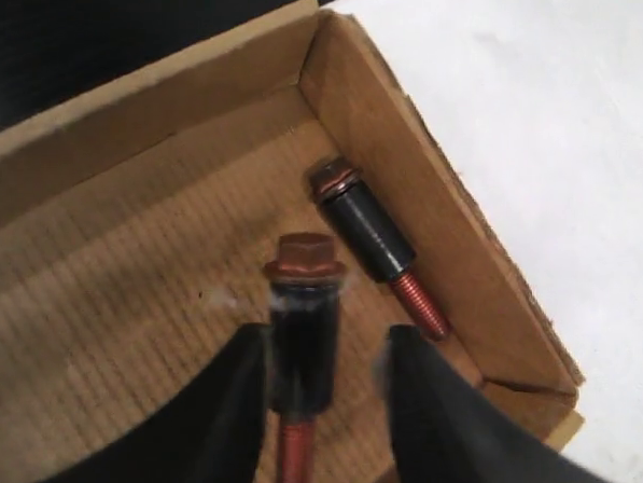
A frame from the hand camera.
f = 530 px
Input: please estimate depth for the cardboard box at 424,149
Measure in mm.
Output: 168 mm
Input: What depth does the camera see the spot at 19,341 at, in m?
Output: 0.157 m
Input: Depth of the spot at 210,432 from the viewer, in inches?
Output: 3.2 in
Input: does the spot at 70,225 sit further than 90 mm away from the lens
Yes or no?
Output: Yes
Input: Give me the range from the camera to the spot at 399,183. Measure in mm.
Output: 183 mm
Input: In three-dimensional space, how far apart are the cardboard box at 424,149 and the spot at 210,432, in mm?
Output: 115 mm
